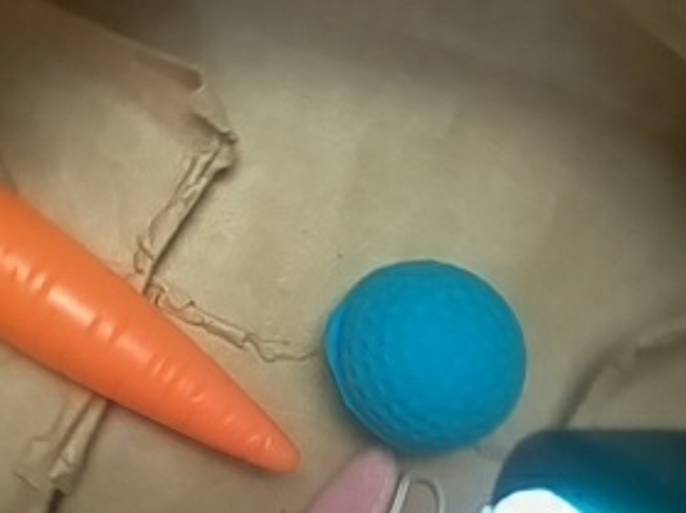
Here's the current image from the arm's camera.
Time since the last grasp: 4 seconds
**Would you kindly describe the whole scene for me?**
A shiny orange carrot shape and a textured blue ball rest on creased brown paper. Along the bottom edge, there is a pink rounded object, a thin pale loop and a dark object with a bright glowing area.

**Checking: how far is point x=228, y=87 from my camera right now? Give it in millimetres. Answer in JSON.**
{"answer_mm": 200}

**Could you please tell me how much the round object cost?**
Sorry, I can't tell from the photo.

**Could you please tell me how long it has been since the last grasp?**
4 seconds.

